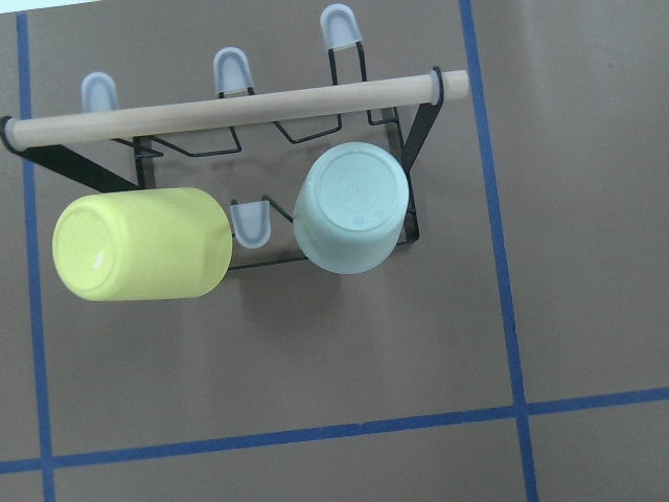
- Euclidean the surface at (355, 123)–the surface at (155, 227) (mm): 215
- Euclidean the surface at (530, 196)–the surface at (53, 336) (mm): 428
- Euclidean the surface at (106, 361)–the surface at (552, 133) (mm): 431
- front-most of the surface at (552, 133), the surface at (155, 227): surface at (155, 227)
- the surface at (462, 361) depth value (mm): 409
